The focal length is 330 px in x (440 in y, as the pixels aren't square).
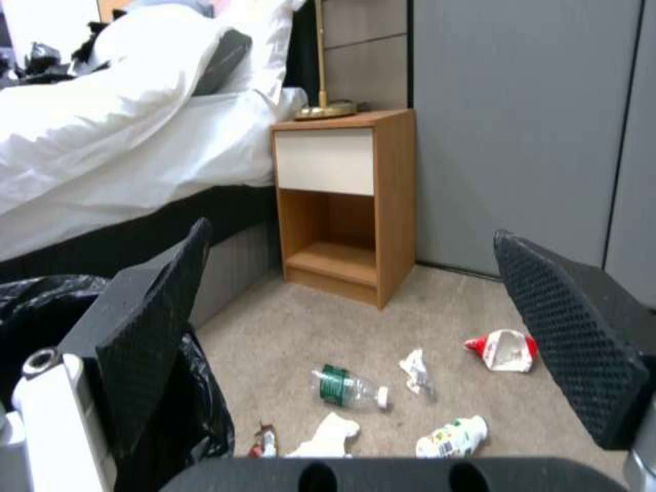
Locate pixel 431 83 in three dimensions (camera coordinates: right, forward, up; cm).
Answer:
(33.7, 108.8, 40.4)

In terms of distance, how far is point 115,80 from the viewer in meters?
0.756

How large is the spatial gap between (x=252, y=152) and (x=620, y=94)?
1.011 meters

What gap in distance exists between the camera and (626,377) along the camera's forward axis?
2.77 inches

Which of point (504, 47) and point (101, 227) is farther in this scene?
point (504, 47)

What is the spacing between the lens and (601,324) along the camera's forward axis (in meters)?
0.076

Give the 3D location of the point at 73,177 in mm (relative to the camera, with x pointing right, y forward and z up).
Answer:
(-535, 690, 111)

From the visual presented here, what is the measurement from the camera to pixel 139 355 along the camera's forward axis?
0.081 metres

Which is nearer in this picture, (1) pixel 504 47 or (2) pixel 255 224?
(1) pixel 504 47

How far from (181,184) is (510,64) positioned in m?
0.957

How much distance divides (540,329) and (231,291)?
3.787 feet

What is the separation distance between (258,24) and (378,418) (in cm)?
104.6

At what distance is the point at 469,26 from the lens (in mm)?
986

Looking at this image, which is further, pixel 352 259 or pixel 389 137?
pixel 352 259

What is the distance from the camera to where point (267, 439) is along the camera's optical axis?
0.675m

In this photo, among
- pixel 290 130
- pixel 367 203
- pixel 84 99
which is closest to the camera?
pixel 84 99

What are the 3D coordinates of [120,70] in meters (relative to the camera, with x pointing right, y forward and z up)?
(-0.498, 0.787, 0.318)

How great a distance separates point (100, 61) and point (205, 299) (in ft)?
1.964

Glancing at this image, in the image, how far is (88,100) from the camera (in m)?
0.698

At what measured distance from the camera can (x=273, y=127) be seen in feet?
3.560

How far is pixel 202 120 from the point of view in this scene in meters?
0.946

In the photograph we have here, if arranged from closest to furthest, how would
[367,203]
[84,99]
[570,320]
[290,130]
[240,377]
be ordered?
1. [570,320]
2. [84,99]
3. [240,377]
4. [290,130]
5. [367,203]

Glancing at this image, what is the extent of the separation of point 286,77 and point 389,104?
0.452 meters
